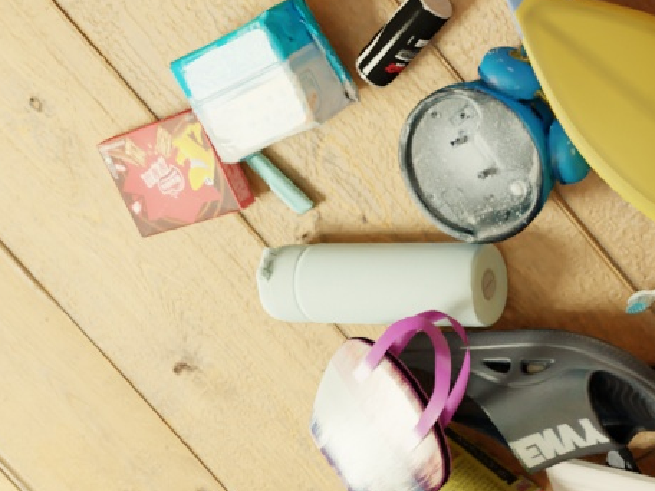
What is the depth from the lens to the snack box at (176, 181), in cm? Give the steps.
Opposite edges: (126, 206), (240, 165)
Physical span across the view ~ 10.1 cm
Apparent span = sqrt((240 - 126)**2 + (206 - 165)**2) = 121 px
Focal length ~ 1320 px
Distance = focal length * physical span / apparent span = 1320 * 10.1 / 121 = 110.2 cm
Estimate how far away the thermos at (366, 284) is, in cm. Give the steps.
Opposite edges: (256, 284), (508, 284)
Physical span across the view ~ 20.0 cm
Apparent span = 508 - 256 = 252 px
Distance = focal length * physical span / apparent span = 1320 * 20.0 / 252 = 104.8 cm
